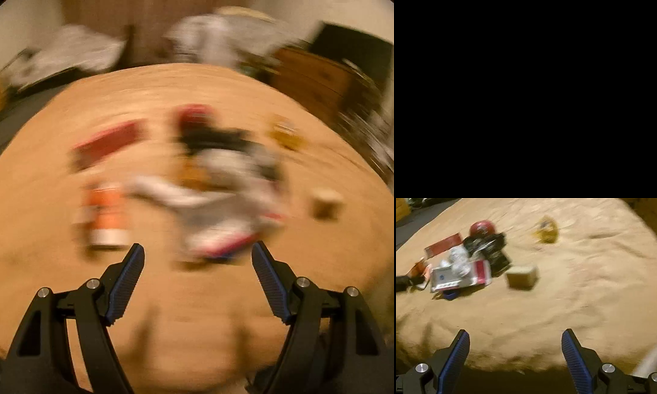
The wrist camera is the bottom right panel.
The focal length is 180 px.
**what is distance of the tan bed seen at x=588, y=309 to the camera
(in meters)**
0.280 meters.

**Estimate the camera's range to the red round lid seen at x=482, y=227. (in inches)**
20.4 inches.

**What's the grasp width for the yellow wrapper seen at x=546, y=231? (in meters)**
0.061 meters.

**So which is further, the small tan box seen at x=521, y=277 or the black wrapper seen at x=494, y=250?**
The black wrapper.

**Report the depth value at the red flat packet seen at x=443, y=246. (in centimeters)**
59.2 centimeters.

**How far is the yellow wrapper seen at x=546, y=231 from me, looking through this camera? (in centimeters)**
45.9 centimeters.

